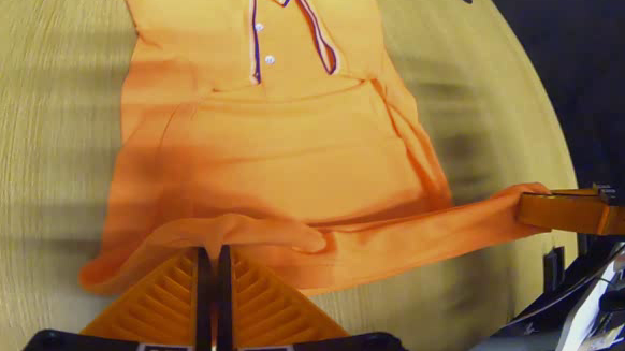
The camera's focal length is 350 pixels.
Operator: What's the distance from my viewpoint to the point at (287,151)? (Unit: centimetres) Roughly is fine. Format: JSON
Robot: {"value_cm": 29}
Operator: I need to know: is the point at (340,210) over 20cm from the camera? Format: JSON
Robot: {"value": true}
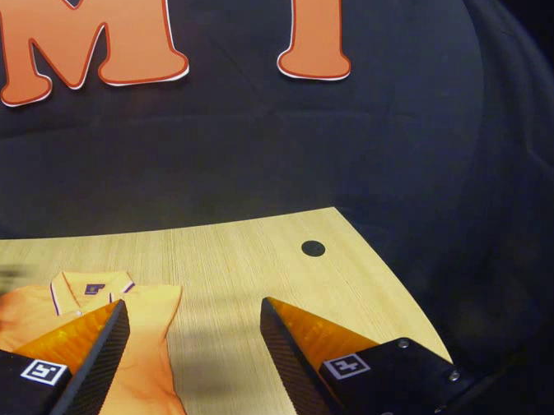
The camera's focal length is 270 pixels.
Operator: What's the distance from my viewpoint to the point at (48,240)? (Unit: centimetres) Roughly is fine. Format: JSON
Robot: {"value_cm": 45}
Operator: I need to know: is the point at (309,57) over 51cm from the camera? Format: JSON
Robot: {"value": false}
